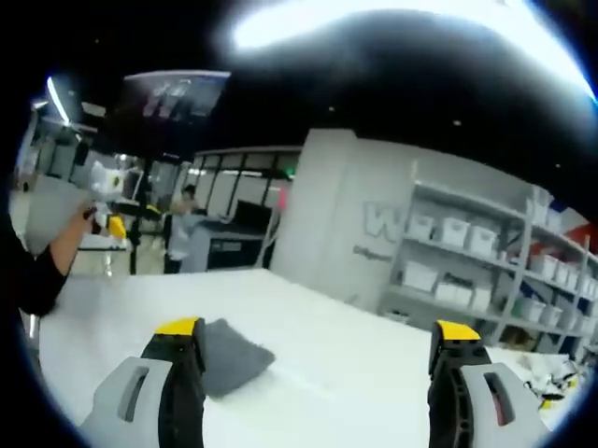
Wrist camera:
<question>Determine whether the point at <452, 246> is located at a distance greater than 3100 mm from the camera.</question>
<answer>nope</answer>
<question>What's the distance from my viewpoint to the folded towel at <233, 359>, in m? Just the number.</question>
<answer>0.313</answer>
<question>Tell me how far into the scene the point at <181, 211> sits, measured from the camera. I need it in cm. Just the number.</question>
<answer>254.3</answer>
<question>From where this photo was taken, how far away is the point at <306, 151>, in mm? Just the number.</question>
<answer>2976</answer>
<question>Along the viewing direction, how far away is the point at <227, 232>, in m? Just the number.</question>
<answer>2.272</answer>
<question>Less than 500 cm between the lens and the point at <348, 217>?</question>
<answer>yep</answer>
